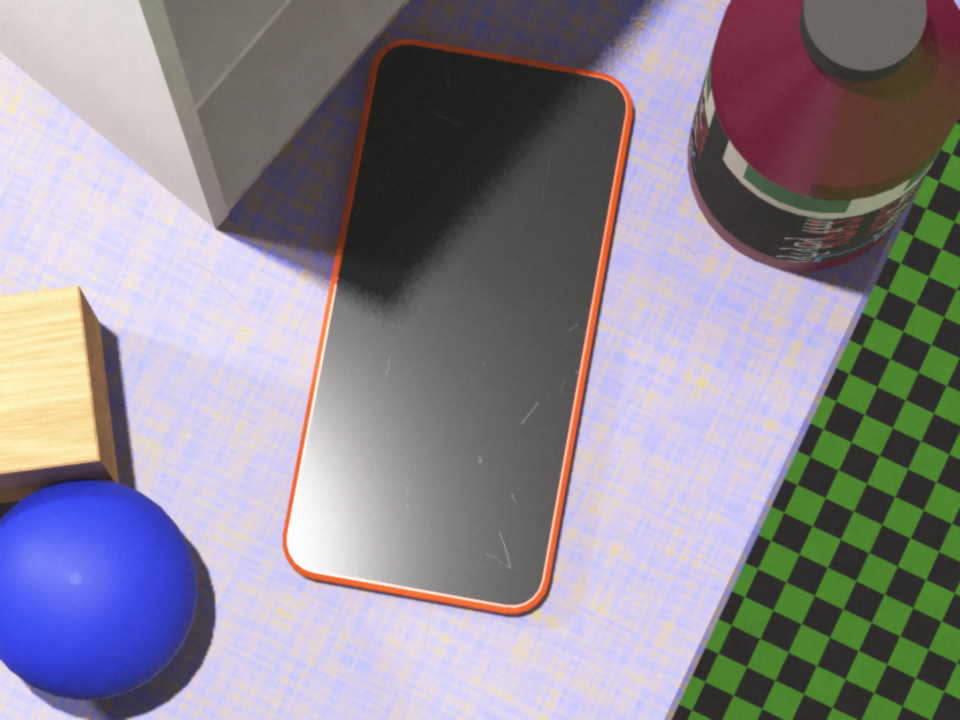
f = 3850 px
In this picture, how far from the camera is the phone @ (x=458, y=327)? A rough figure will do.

110 cm

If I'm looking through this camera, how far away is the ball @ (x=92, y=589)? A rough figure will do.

103 cm

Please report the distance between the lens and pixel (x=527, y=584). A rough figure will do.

108 cm

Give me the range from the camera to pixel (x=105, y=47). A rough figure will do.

94 cm

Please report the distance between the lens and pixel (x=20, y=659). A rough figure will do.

104 cm

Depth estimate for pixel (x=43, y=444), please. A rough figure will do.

104 cm

